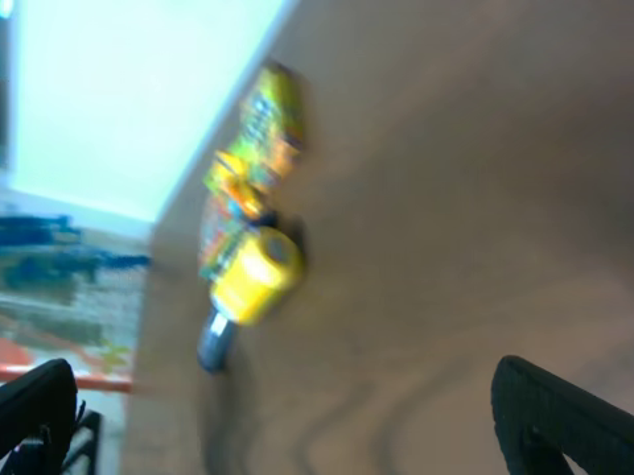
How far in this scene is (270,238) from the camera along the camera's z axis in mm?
390

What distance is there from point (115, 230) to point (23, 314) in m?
0.29

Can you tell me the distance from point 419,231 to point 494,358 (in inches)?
3.69

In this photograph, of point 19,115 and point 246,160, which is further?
point 19,115

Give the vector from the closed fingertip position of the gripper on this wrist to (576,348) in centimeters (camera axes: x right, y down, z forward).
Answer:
(12.0, 1.4, 10.0)

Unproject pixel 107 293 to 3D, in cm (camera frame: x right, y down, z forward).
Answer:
(-50.9, 13.6, 99.6)

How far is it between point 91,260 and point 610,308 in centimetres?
105.9

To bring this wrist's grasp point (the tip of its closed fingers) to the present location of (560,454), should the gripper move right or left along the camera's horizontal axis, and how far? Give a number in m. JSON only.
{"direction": "right", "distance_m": 0.052}

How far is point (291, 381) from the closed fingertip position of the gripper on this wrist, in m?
0.30

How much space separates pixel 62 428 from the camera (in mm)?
89

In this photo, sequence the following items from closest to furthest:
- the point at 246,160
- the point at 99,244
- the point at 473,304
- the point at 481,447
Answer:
the point at 481,447 → the point at 473,304 → the point at 246,160 → the point at 99,244

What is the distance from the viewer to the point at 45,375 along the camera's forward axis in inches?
3.29

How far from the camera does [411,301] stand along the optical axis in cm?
28.0

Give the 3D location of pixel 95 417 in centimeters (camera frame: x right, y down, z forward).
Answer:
(-20.0, 16.3, 36.9)

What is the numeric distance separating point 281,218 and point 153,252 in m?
0.66

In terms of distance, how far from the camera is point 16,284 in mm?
900

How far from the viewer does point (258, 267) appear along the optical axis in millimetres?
374

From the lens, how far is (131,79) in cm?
73.0

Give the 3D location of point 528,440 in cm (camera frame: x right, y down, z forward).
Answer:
(3.9, 3.8, 8.3)

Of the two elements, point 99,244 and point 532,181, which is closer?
point 532,181

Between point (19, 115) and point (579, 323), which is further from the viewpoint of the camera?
point (19, 115)

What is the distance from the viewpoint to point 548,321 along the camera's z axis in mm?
206

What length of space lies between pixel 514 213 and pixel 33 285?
102.3 centimetres

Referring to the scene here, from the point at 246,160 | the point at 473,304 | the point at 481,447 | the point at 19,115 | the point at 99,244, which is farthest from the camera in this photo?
the point at 99,244

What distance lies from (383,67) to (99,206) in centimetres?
91.3

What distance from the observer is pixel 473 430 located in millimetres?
225

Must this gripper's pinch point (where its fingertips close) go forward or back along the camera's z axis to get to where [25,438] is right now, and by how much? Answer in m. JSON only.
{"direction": "back", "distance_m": 0.017}
